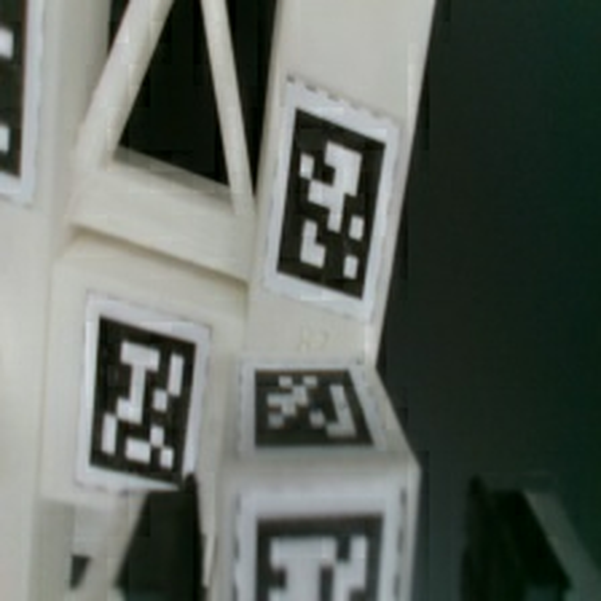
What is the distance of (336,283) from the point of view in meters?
0.095

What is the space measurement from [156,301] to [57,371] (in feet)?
0.073

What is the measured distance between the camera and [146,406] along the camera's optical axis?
93 millimetres

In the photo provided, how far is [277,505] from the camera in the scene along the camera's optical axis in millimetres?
65

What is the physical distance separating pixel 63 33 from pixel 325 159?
52 mm

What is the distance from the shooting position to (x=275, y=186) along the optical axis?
9.0 centimetres

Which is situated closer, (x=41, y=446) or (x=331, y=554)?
(x=331, y=554)

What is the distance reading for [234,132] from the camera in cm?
9.5

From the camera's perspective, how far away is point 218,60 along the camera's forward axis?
9.2 cm

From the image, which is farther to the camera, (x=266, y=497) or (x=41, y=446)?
(x=41, y=446)

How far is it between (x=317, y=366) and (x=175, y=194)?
1.55 inches

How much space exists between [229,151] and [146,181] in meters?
0.019

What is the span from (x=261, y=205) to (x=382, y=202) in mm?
26

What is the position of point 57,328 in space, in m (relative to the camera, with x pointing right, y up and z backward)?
(-0.051, -0.004, -0.088)

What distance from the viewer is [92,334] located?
3.51 inches

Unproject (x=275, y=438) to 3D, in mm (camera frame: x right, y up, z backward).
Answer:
(-5, -13, -69)

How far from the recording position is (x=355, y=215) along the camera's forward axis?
9.3cm

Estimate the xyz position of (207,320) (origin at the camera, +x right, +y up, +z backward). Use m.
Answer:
(-0.021, -0.003, -0.092)

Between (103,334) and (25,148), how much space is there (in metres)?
0.025

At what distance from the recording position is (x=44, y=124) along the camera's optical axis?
0.266 feet

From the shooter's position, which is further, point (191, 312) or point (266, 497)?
point (191, 312)
